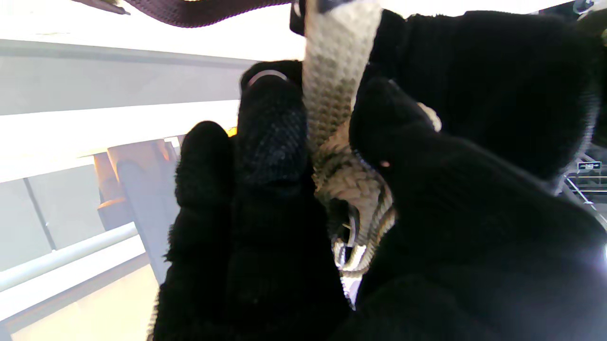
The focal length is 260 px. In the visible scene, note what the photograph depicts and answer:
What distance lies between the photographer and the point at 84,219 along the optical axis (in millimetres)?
307

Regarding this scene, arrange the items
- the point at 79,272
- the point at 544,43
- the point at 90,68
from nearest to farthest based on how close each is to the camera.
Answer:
the point at 544,43
the point at 79,272
the point at 90,68

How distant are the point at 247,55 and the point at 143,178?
320mm

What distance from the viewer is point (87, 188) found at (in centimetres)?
31.5

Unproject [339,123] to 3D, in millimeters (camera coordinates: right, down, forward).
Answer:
(15, -19, 104)

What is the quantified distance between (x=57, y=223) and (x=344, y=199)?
0.351 metres

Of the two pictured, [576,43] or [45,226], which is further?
[45,226]

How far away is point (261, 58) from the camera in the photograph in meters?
0.573

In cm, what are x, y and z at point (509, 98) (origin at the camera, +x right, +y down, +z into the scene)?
(8.8, -3.1, 11.0)

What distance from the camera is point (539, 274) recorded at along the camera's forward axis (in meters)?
0.047

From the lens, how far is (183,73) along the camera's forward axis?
44.1cm

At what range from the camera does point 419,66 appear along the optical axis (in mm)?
123

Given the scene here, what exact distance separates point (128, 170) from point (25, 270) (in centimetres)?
14.6

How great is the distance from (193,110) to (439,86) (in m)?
0.413

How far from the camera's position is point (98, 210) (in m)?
0.319

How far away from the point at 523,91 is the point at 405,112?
6.9cm

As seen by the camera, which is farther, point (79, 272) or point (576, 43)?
point (79, 272)

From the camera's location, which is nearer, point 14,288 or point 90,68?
point 14,288

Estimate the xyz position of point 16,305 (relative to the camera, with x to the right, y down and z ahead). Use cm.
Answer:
(-29.0, 13.6, 25.4)

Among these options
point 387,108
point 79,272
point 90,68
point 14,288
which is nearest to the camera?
point 387,108

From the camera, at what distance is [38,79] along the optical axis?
0.972 ft

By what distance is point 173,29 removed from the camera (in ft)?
1.124

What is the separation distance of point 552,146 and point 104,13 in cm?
38.8
